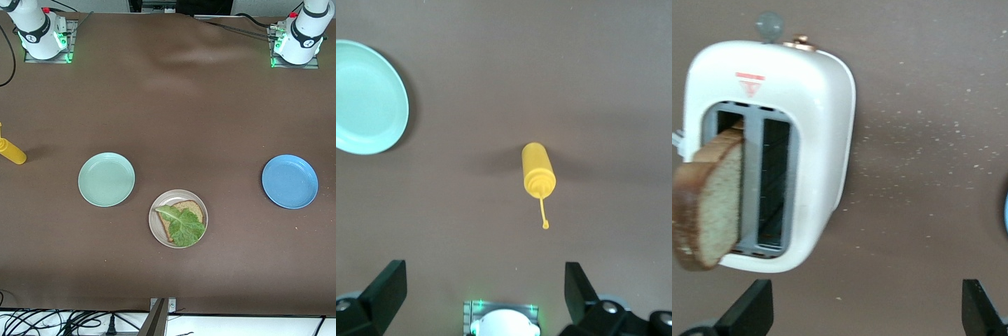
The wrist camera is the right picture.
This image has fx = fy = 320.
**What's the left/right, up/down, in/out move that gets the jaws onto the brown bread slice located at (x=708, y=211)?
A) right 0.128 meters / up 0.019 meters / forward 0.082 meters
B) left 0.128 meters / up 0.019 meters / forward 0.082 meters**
B

